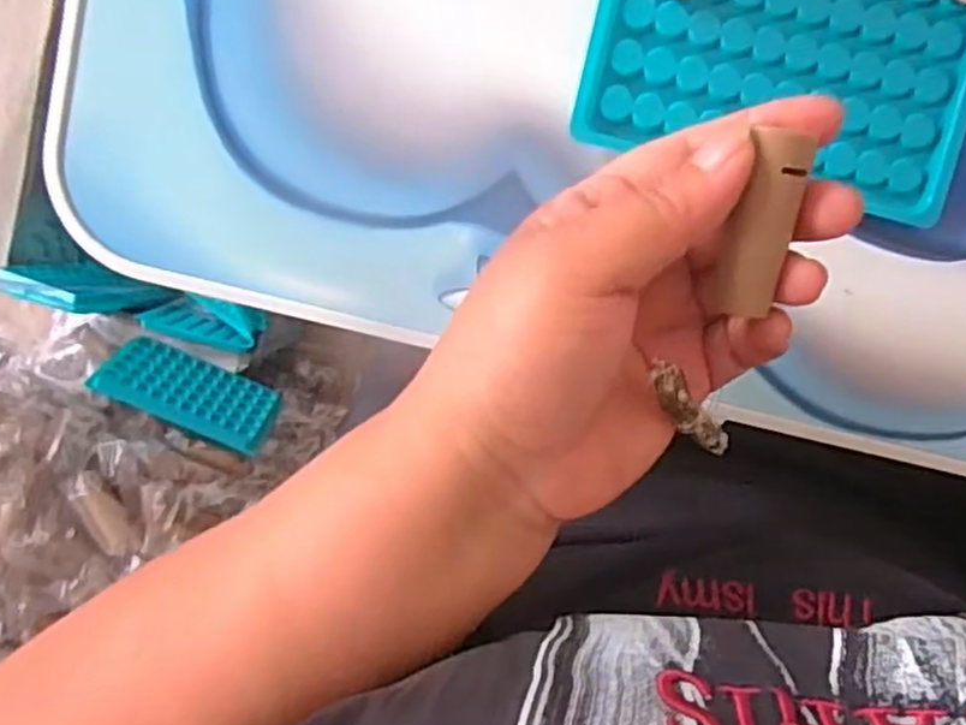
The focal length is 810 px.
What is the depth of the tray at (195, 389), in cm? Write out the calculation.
Edge pixels: (106, 359), (271, 430)
Physical size ~ 14.4 cm
Size in the image = sqrt((271 - 106)**2 + (430 - 359)**2) = 180 px
Distance from the camera = focal length * physical size / size in the image = 810 * 14.4 / 180 = 64.8 cm
